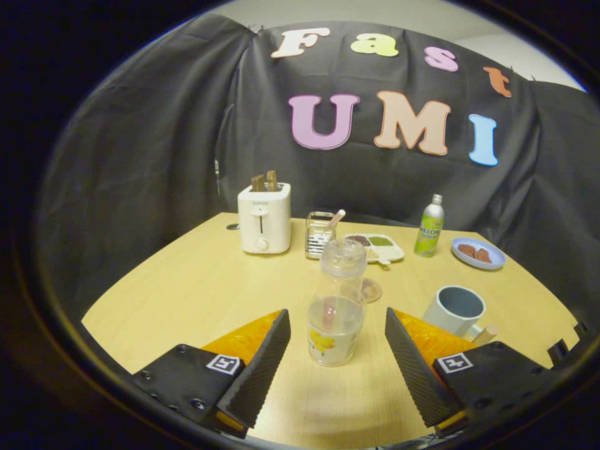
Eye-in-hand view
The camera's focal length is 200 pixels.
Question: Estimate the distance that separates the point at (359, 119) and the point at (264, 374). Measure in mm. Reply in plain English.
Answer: The direct distance between the point at (359, 119) and the point at (264, 374) works out to 918 mm.

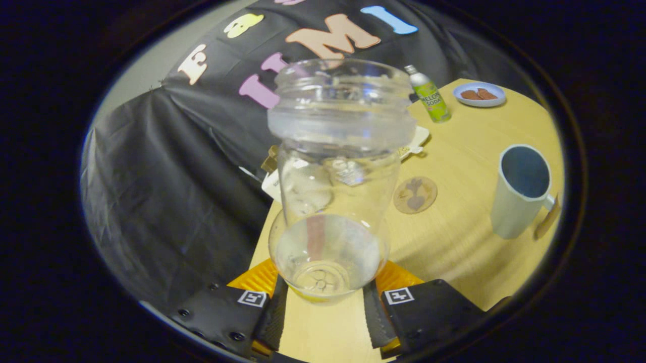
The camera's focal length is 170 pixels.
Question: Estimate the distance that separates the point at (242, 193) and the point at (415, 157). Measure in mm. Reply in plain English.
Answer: The direct distance between the point at (242, 193) and the point at (415, 157) works out to 729 mm.

